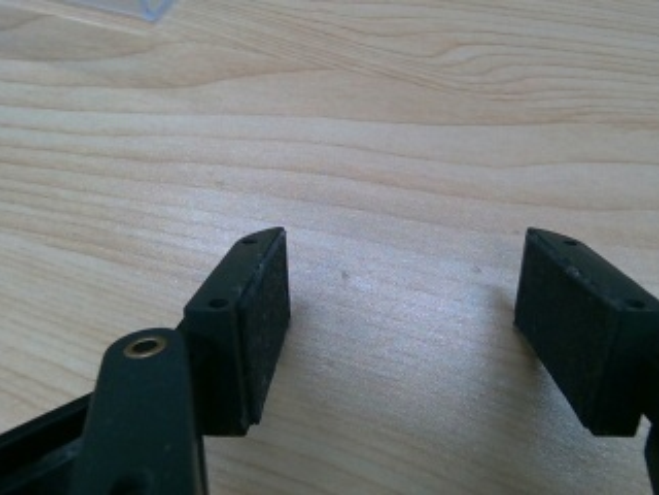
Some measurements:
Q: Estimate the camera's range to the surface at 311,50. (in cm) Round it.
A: 16 cm
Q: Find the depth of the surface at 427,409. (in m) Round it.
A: 0.10 m
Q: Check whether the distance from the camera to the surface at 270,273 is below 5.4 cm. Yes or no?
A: No
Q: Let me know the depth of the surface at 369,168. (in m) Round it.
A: 0.13 m
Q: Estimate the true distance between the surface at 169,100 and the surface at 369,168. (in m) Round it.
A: 0.07 m
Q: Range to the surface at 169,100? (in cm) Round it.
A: 15 cm
